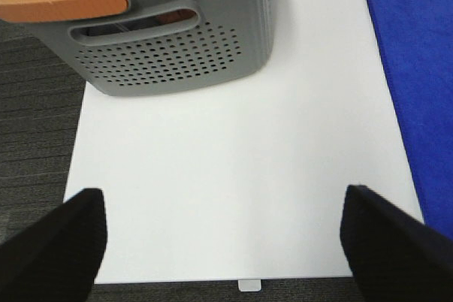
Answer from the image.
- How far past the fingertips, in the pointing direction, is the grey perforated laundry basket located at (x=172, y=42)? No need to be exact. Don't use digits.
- Twenty-six centimetres.
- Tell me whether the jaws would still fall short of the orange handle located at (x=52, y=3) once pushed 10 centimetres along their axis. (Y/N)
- Y.
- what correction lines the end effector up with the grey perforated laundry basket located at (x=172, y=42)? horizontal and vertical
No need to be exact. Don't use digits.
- Five centimetres left / one centimetre up.
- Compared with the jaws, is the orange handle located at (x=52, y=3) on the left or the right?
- Left.
